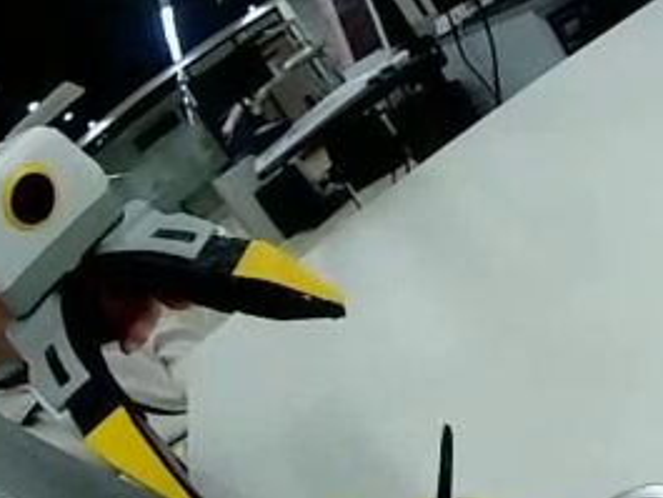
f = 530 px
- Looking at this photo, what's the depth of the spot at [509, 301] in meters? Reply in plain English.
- The z-distance from the camera to the spot at [509, 301] is 0.27 m.
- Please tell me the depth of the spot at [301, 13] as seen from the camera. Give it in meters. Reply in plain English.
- The camera sees the spot at [301, 13] at a depth of 5.01 m.
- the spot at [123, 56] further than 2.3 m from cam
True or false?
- True.
